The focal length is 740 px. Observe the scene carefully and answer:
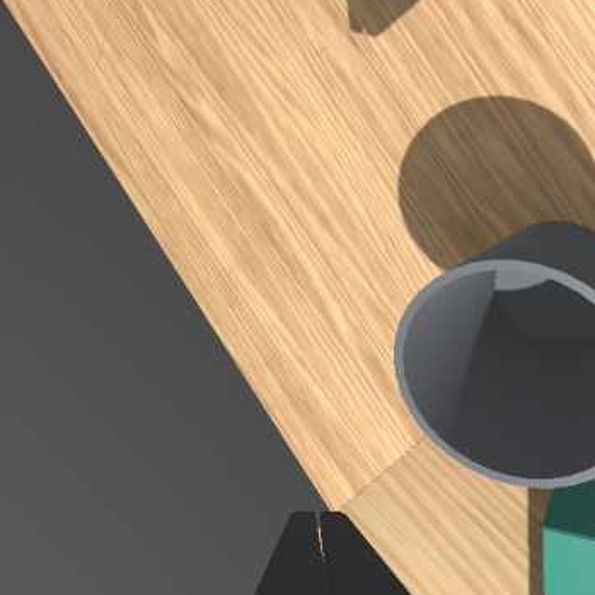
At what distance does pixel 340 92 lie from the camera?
29.5 cm

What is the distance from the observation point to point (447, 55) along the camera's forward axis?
0.889 ft

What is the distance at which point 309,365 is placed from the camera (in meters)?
0.350

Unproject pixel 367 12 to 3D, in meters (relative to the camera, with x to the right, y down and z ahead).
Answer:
(0.027, -0.109, 0.278)

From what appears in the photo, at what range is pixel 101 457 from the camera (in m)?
0.680

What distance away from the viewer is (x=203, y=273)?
1.181 ft

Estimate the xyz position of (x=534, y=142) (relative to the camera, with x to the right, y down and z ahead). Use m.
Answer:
(0.085, -0.056, 0.269)

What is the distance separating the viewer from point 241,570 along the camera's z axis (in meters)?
0.746

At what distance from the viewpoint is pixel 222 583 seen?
28.44 inches

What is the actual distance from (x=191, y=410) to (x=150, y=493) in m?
0.107

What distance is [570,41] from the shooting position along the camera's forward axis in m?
0.251
